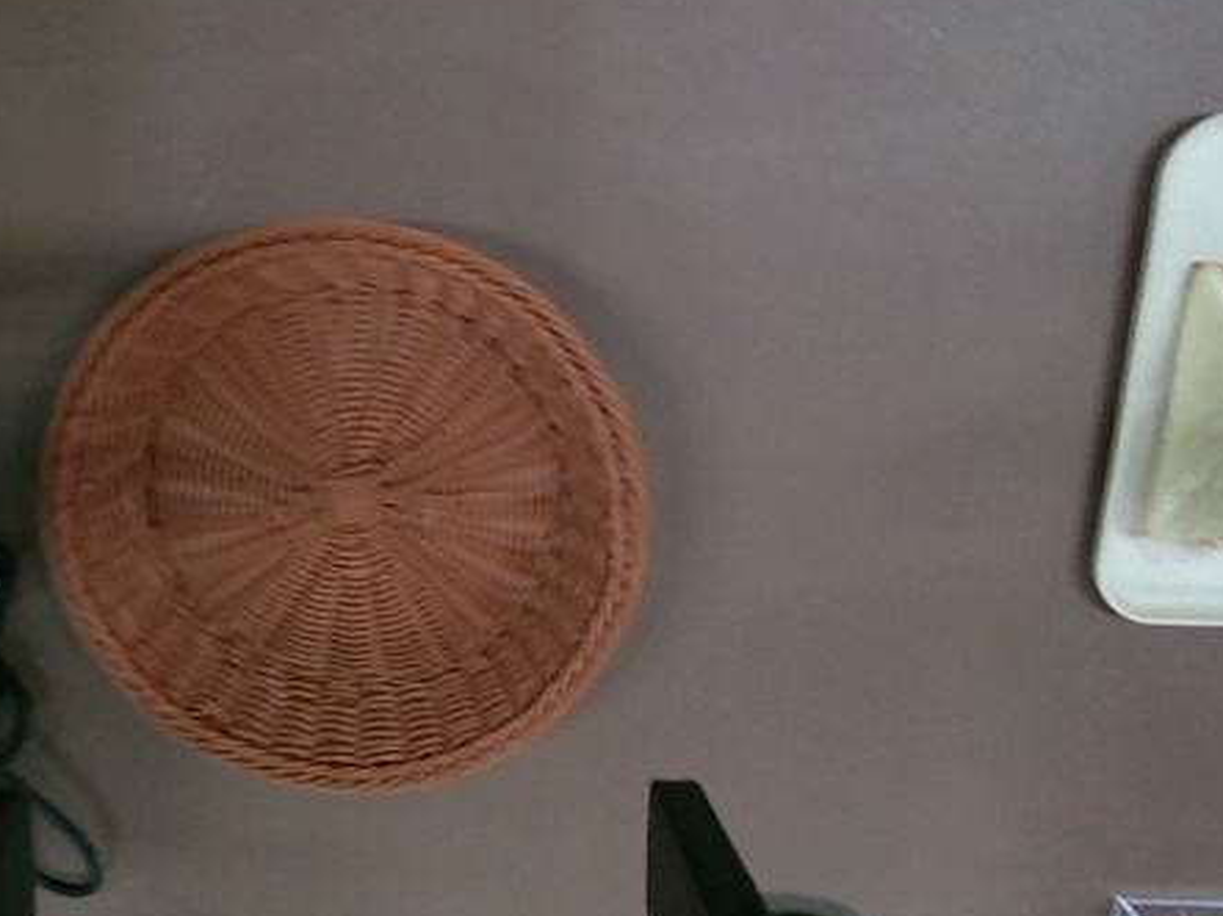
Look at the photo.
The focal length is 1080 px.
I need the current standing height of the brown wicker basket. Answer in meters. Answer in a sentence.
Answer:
I'd say 0.056 m.
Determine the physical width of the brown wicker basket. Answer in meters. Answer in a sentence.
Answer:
I'd put it at 0.288 m.
